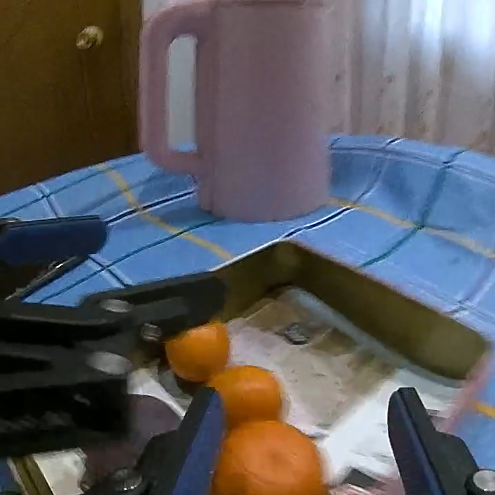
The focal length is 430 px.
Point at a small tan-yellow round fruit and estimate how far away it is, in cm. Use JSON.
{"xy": [196, 353], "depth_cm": 20.4}
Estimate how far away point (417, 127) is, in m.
1.079
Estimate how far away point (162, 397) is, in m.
0.209
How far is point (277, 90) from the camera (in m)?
0.335
